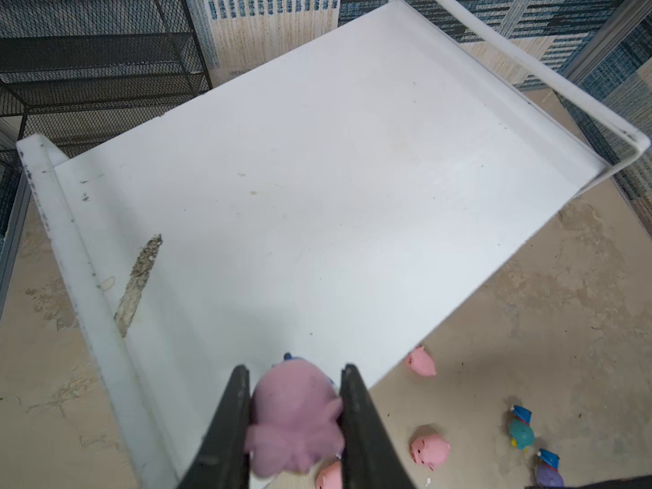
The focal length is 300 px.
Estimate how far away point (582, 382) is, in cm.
44.5
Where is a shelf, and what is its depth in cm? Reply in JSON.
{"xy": [311, 163], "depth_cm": 18.8}
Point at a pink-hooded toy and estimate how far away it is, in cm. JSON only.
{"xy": [293, 422], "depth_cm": 8.0}
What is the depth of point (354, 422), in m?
0.075
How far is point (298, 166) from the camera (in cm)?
18.7
